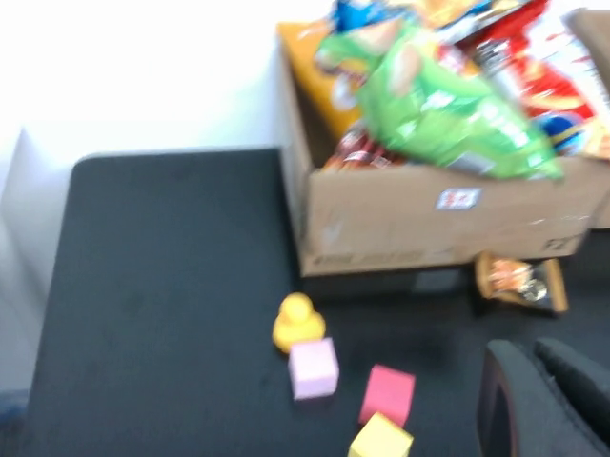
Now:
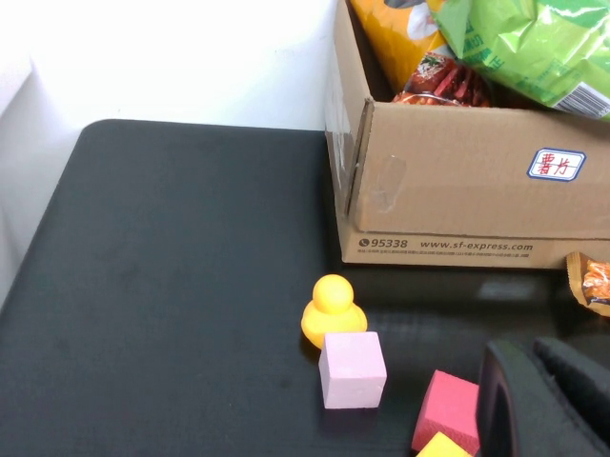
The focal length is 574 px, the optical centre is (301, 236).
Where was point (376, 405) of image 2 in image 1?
[332, 392]
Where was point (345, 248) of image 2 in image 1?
[303, 265]
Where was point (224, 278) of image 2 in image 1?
[210, 300]
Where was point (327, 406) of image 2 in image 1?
[296, 397]
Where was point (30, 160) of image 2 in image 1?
[28, 194]
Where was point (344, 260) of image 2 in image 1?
[303, 274]
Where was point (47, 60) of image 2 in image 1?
[35, 114]
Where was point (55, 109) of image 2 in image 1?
[46, 151]
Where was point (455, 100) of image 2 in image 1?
[377, 156]
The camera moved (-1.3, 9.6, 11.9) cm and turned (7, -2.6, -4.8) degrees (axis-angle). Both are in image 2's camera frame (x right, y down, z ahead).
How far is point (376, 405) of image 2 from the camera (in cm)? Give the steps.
Same point in image 1: (332, 392)
Lens distortion: small
Without the rotation = (332, 392) rotated by (-7, 2.6, 4.8) degrees = (343, 474)
Parallax in y = 474 - 405 = 69 px
Pixels from centre = 474 - 236 = 238 px
Depth = (focal length · move down - pixels from centre · move ahead) / parallax = (574 · 9.6 - 238 · 11.9) / 69 = (5510.4 - 2832.2) / 69 = 2678.2 / 69 = 38.8 cm
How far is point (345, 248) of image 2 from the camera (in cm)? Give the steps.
Same point in image 1: (303, 265)
Lens distortion: small
Without the rotation = (303, 265) rotated by (-7, 2.6, 4.8) degrees = (324, 337)
Parallax in y = 337 - 248 = 89 px
Pixels from centre = 337 - 236 = 101 px
Depth = (focal length · move down - pixels from centre · move ahead) / parallax = (574 · 9.6 - 101 · 11.9) / 89 = (5510.4 - 1201.9) / 89 = 4308.5 / 89 = 48.4 cm
